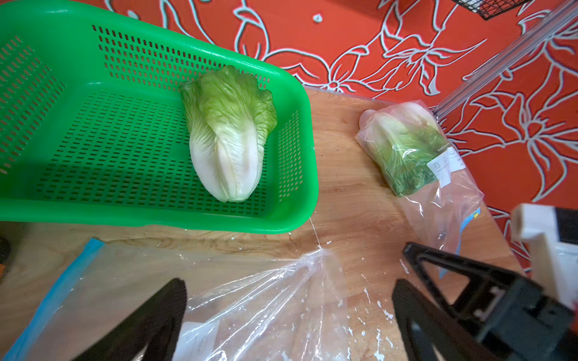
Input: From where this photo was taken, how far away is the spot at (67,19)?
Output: ~0.255 metres
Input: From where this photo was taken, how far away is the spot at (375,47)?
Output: ~0.488 metres
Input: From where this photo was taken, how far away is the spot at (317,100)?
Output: ~0.506 metres
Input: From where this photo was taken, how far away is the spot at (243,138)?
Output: ~0.268 metres
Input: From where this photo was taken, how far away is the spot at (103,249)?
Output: ~0.238 metres
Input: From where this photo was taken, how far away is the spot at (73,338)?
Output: ~0.200 metres
